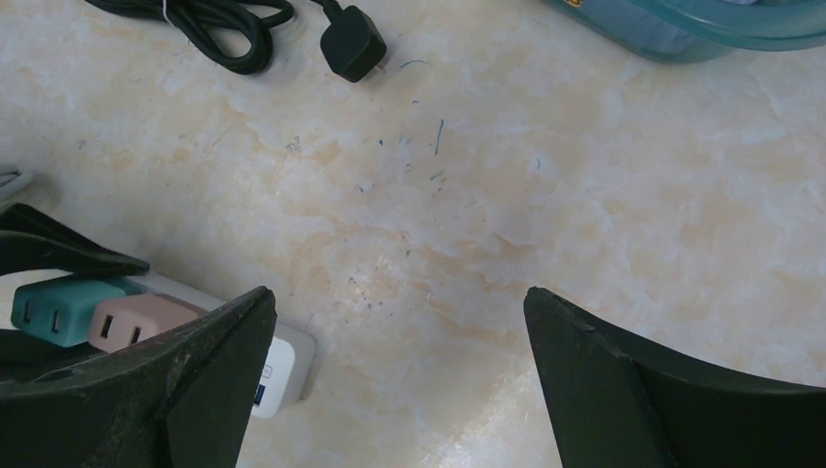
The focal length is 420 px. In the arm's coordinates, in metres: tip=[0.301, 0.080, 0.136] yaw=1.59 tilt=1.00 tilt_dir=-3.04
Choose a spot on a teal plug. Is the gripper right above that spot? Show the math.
Teal plug: pixel (56, 302)
Spot straight below the gripper: (430, 293)
Error right in the picture: about -0.192 m
Error up in the picture: about -0.006 m
Picture right, in the arm's axes = (cos(yaw), sin(yaw)) = (cos(1.59), sin(1.59)) = (-0.019, 1.000)
Picture up, in the arm's axes = (-sin(yaw), cos(yaw)) = (-1.000, -0.019)
Move = error right * picture right + error up * picture up = -0.192 * (-0.019, 1.000) + (-0.006) * (-1.000, -0.019) = (0.010, -0.192) m
New position = tip + move = (0.301, 0.080) + (0.010, -0.192) = (0.311, -0.112) m
Distance to move = sqrt(0.010^2 + (-0.192)^2) = 0.192 m
Lined up (within 0.02 m)? 0.192 >= 0.02, so no
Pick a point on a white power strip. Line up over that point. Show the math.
White power strip: pixel (290, 353)
Spot straight below the gripper: (430, 293)
Error right in the picture: about -0.080 m
Error up in the picture: about -0.035 m
Picture right, in the arm's axes = (cos(yaw), sin(yaw)) = (cos(1.59), sin(1.59)) = (-0.019, 1.000)
Picture up, in the arm's axes = (-sin(yaw), cos(yaw)) = (-1.000, -0.019)
Move = error right * picture right + error up * picture up = -0.080 * (-0.019, 1.000) + (-0.035) * (-1.000, -0.019) = (0.037, -0.079) m
New position = tip + move = (0.301, 0.080) + (0.037, -0.079) = (0.338, 0.001) m
Distance to move = sqrt(0.037^2 + (-0.079)^2) = 0.087 m
Already lined up (within 0.02 m)? 0.087 >= 0.02, so no
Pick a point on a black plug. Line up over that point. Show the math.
Black plug: pixel (354, 48)
Spot straight below the gripper: (430, 293)
Error right in the picture: about -0.042 m
Error up in the picture: about 0.145 m
Picture right, in the arm's axes = (cos(yaw), sin(yaw)) = (cos(1.59), sin(1.59)) = (-0.019, 1.000)
Picture up, in the arm's axes = (-sin(yaw), cos(yaw)) = (-1.000, -0.019)
Move = error right * picture right + error up * picture up = -0.042 * (-0.019, 1.000) + 0.145 * (-1.000, -0.019) = (-0.144, -0.045) m
New position = tip + move = (0.301, 0.080) + (-0.144, -0.045) = (0.157, 0.035) m
Distance to move = sqrt((-0.144)^2 + (-0.045)^2) = 0.151 m
Already lined up (within 0.02 m)? 0.151 >= 0.02, so no
